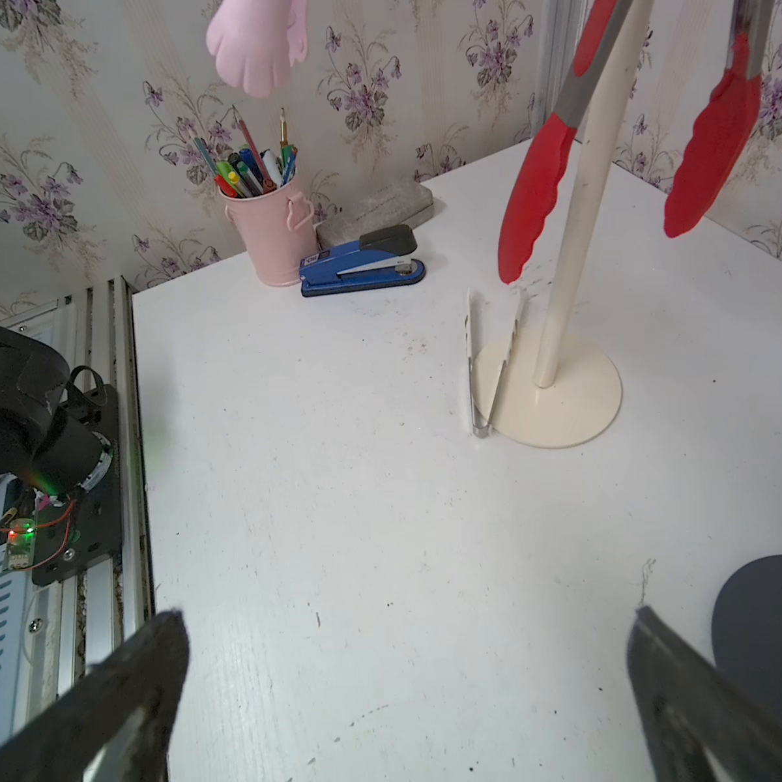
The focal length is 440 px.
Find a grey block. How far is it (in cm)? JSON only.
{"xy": [401, 202], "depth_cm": 59.9}
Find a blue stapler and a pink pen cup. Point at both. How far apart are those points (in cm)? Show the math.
Blue stapler: pixel (326, 278), depth ~ 53.9 cm
Pink pen cup: pixel (270, 218), depth ~ 50.4 cm
Offset across the image ~ 8.1 cm
Depth offset = 53.9 - 50.4 = 3.5 cm
Straight-line distance = sqrt(offset across the image**2 + depth offset**2) = sqrt(8.1**2 + 3.5**2) = 8.8 cm
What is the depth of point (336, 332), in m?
0.511
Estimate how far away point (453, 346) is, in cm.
47.4
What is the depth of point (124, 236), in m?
0.608
